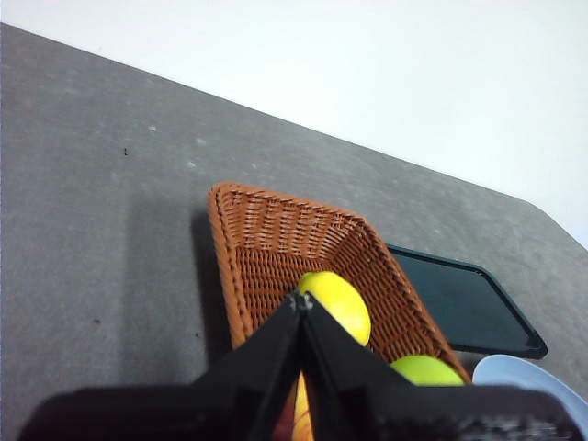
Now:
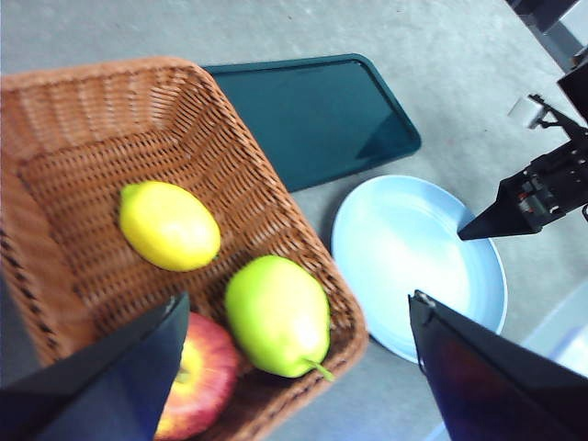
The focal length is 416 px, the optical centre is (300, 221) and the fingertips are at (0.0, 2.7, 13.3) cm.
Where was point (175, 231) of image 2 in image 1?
[340, 312]
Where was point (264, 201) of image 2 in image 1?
[408, 323]
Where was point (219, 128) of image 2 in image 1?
[374, 263]
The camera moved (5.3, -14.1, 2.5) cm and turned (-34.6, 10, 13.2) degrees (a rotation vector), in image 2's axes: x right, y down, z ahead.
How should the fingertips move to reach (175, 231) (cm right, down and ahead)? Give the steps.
Match in image 1: (340, 312)
Lens distortion: small
Corrected for the turn = (340, 312) rotated by (34.6, -10, -13.2) degrees = (256, 49)
Disparity in y = 49 - 231 = -182 px
Pixels from centre = 49 - 221 = -172 px
Depth = (focal length * move down - pixels from centre * move ahead) / disparity = (416 * (-14.1) - (-172) * 2.5) / (-182) = (-5865.6 - (-430)) / (-182) = -5435.6 / (-182) = 29.9 cm
Right of the camera = (x - centre x) * depth / focal length = (175 - 300) * 29.9 / 416 = -9.0 cm
Down from the camera = (y - centre y) * depth / focal length = (231 - 221) * 29.9 / 416 = 0.7 cm
From the fingertips = (right, down, depth) - fingertips = (-9.0, 0.7, 29.9) - (0.0, 2.7, 13.3) = (-9.0, -2.0, 16.6) cm
If I closed now, would that point be between the fingertips? no
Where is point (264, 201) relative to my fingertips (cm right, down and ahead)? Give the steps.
Match in image 1: (408, 323)
Lens distortion: small
Corrected for the turn = (408, 323) rotated by (34.6, -10, -13.2) degrees = (326, 45)
Disparity in y = 45 - 201 = -156 px
Pixels from centre = 45 - 221 = -176 px
Depth = (focal length * move down - pixels from centre * move ahead) / disparity = (416 * (-14.1) - (-176) * 2.5) / (-156) = (-5865.6 - (-440)) / (-156) = -5425.6 / (-156) = 34.8 cm
Right of the camera = (x - centre x) * depth / focal length = (264 - 300) * 34.8 / 416 = -3.0 cm
Down from the camera = (y - centre y) * depth / focal length = (201 - 221) * 34.8 / 416 = -1.7 cm
From the fingertips = (right, down, depth) - fingertips = (-3.0, -1.7, 34.8) - (0.0, 2.7, 13.3) = (-3.0, -4.4, 21.5) cm
If I closed now, would that point be between the fingertips? no
